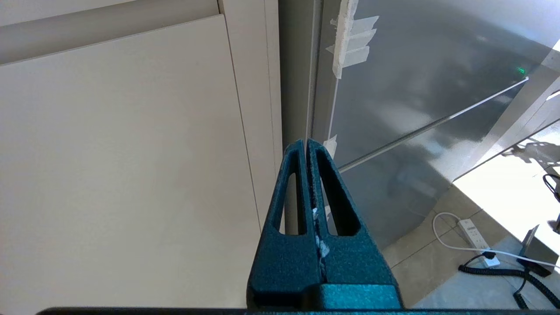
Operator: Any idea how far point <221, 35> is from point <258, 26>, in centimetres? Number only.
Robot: 5
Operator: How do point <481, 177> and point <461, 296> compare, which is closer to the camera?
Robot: point <461, 296>
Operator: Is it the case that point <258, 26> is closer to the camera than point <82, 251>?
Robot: yep
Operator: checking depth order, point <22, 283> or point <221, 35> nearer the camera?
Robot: point <221, 35>
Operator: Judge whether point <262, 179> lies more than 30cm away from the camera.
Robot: yep
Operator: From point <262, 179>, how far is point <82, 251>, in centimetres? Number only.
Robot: 31
